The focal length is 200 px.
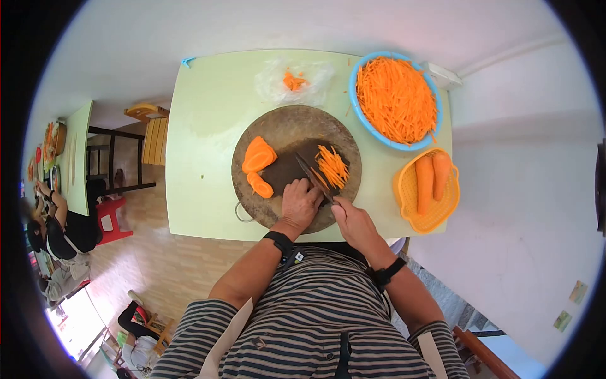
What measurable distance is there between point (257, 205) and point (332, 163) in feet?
0.718

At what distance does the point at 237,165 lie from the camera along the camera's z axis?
18.24 inches

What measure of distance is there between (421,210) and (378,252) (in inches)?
10.98

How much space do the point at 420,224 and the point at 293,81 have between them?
565 mm

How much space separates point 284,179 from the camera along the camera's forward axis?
47.9cm

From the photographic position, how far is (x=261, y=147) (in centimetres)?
43.7

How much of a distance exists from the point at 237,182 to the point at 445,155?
1.906ft

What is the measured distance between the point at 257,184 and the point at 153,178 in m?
1.247

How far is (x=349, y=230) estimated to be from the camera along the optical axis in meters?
0.393

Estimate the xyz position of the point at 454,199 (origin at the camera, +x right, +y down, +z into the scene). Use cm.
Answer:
(43.6, 3.9, 49.9)

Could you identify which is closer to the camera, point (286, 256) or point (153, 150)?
point (286, 256)

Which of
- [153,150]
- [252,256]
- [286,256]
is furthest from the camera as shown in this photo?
[153,150]

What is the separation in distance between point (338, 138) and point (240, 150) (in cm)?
25.5

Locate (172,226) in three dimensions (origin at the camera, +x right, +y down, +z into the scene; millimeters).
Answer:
(-454, 123, 484)

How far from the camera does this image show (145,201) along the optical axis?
103.3cm

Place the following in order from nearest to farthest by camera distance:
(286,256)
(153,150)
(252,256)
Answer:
(252,256) < (286,256) < (153,150)

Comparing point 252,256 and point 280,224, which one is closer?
point 252,256

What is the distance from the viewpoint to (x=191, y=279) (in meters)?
1.105

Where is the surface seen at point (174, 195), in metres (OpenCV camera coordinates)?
(-0.434, 0.026, 0.481)

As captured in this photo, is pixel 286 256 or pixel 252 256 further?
pixel 286 256

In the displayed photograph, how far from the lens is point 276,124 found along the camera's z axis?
18.43 inches

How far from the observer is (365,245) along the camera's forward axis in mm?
379

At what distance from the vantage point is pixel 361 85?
16.69 inches
